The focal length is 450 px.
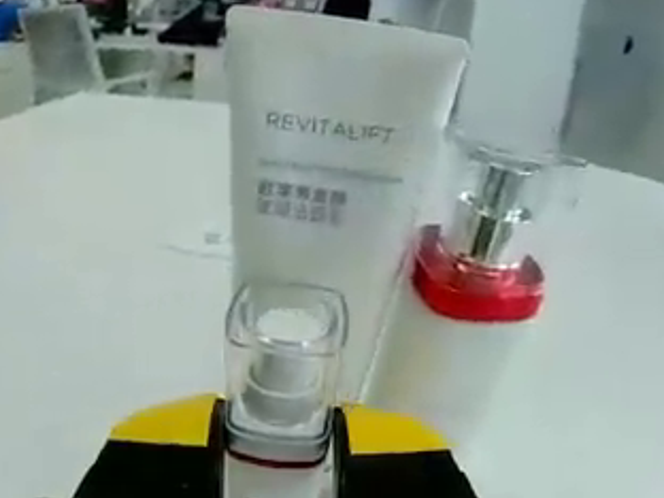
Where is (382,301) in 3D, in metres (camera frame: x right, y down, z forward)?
(0.014, 0.015, 0.124)

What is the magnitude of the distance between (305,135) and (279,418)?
6.8cm

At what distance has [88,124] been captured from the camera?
2.088 ft

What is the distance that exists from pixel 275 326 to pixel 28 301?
0.803 feet

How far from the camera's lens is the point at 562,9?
7.180 feet

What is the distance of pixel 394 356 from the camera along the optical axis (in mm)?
126

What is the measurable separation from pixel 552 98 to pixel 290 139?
2874 mm

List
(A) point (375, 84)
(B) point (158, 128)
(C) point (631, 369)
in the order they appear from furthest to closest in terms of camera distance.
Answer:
(B) point (158, 128), (C) point (631, 369), (A) point (375, 84)

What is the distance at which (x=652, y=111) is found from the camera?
212.9 centimetres

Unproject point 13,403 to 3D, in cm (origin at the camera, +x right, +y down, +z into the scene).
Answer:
(-16.1, 8.7, 18.3)

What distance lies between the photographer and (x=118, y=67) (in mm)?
2154

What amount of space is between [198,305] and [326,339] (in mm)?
216

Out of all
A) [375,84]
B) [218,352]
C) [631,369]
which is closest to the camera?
[375,84]

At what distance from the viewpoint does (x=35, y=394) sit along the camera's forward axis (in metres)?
0.193

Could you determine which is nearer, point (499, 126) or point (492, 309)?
point (492, 309)

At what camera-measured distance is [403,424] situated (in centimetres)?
9.8

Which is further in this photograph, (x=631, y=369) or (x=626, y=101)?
(x=626, y=101)

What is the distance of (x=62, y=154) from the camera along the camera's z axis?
0.499m

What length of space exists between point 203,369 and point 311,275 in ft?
0.517

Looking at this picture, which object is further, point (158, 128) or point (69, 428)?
point (158, 128)

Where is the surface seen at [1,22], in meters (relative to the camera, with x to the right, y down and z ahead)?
(-1.958, -1.323, 1.897)

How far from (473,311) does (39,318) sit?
259 millimetres

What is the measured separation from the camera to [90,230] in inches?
13.82
